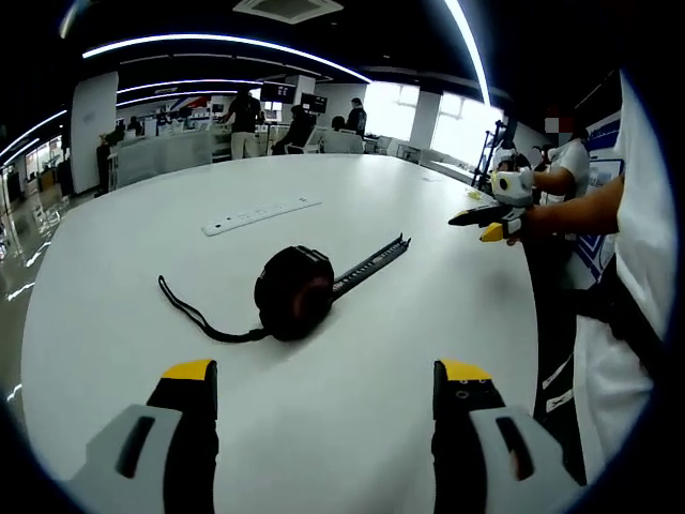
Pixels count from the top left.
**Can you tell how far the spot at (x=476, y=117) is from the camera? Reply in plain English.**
I'd say 368 cm.

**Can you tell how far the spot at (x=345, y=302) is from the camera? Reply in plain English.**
I'd say 28 cm.

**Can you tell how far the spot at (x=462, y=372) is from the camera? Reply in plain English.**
I'd say 9 cm.

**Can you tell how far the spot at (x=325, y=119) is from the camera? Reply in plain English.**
I'd say 580 cm.

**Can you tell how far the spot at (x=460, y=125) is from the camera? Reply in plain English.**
I'd say 402 cm.

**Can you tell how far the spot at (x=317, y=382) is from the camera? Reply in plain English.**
I'd say 19 cm.

